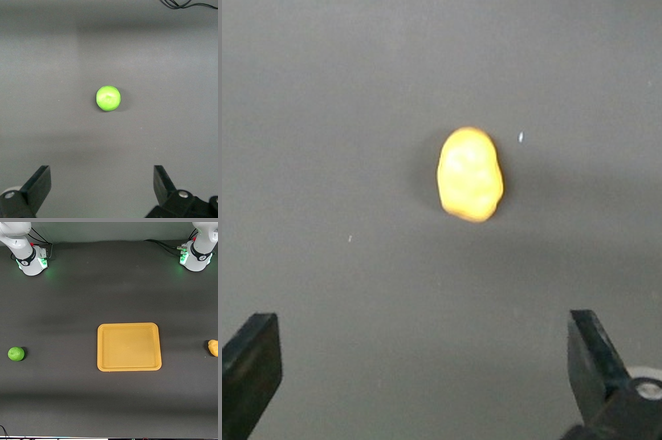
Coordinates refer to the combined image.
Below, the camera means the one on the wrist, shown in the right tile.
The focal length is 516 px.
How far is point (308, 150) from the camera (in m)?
0.551
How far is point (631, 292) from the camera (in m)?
0.571
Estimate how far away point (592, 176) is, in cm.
54.8
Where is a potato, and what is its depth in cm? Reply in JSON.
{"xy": [470, 172], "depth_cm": 50.6}
